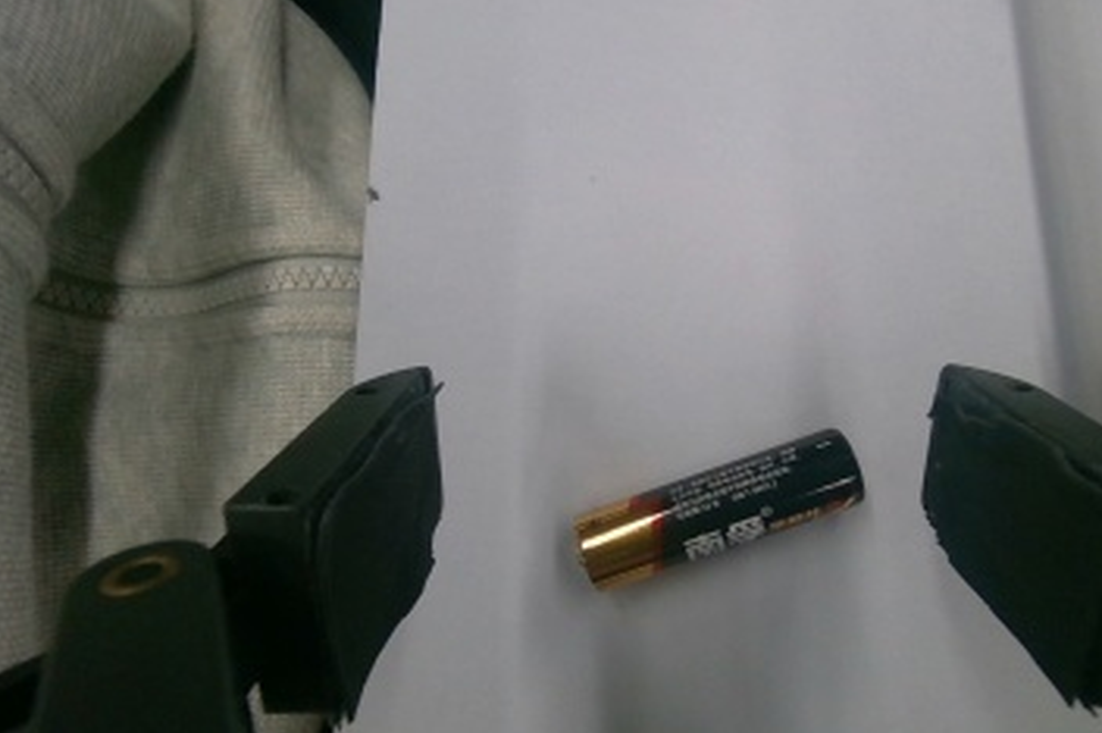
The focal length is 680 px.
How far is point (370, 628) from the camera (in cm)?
7.5
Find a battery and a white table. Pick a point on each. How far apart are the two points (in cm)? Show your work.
Battery: at (721, 509), depth ~ 11.2 cm
White table: at (668, 176), depth ~ 13.9 cm
Gap across the image ~ 6.2 cm
Depth gap = 13.9 - 11.2 = 2.7 cm
Total distance = sqrt(gap across the image**2 + depth gap**2) = sqrt(6.2**2 + 2.7**2) = 6.8 cm
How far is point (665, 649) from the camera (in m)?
0.123
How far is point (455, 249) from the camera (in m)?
0.141
